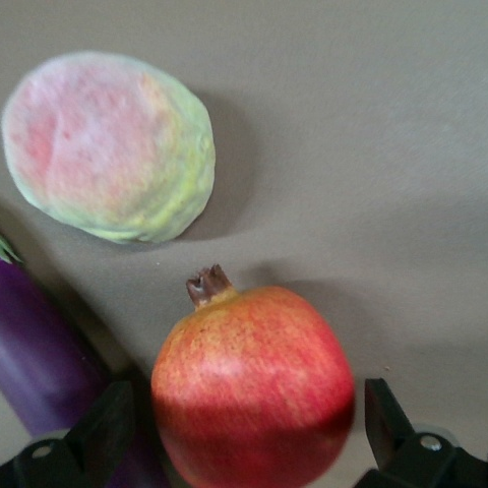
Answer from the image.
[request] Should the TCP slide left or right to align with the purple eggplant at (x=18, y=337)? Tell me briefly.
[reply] Left, no doubt.
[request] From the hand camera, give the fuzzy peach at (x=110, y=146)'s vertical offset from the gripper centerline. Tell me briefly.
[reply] Nudge it 0.095 m up.
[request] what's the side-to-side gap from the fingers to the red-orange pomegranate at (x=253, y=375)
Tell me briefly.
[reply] 0.004 m to the right, approximately.
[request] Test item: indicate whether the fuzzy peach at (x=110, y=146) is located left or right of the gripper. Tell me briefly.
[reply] Left for the fuzzy peach at (x=110, y=146).
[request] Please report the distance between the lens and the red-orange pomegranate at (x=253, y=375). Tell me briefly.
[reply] It's about 0.122 m away.
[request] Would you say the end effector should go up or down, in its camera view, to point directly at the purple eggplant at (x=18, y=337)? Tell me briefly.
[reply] Looks like up.
